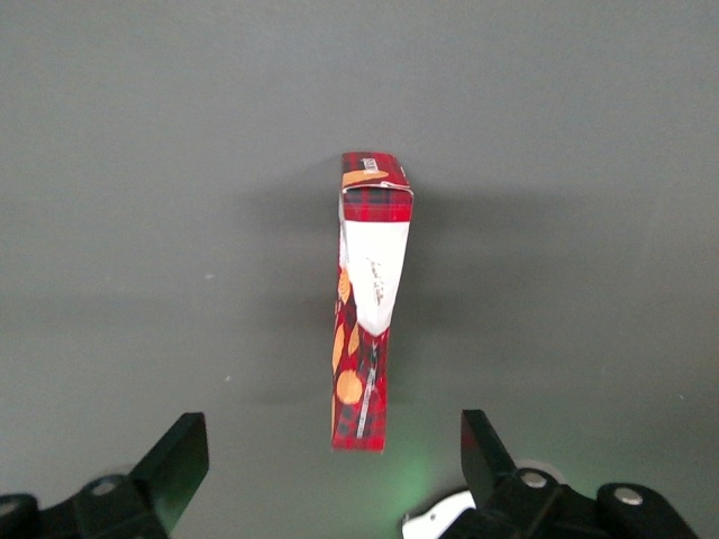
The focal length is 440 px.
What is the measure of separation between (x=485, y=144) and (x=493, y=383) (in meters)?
0.237

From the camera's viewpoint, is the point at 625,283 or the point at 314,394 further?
the point at 314,394

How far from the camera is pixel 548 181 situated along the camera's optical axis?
351mm

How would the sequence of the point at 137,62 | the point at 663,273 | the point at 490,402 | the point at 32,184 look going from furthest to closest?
the point at 490,402 → the point at 663,273 → the point at 32,184 → the point at 137,62

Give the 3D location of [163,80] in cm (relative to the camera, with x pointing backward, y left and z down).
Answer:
(-31.4, 14.4, -14.1)

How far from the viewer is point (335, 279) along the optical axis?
38.5cm

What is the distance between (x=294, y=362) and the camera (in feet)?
1.387

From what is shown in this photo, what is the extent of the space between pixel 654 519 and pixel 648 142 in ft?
1.104

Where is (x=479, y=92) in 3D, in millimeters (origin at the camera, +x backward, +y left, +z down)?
(-321, -86, -135)

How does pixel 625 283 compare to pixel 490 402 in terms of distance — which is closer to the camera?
pixel 625 283

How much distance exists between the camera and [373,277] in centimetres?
26.5

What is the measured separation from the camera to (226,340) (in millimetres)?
411

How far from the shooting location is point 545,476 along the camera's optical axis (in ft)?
0.340

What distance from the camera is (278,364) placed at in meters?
0.424

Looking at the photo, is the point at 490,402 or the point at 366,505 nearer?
the point at 490,402

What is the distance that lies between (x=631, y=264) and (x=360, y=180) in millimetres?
274

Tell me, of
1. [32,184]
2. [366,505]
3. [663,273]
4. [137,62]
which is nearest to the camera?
[137,62]

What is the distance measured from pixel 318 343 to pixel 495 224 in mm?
194

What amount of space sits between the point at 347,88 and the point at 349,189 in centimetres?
11.3

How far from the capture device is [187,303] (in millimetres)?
393

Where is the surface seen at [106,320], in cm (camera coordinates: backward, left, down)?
(-39.9, 23.7, 4.2)

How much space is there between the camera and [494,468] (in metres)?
0.112

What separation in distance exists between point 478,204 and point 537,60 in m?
0.112
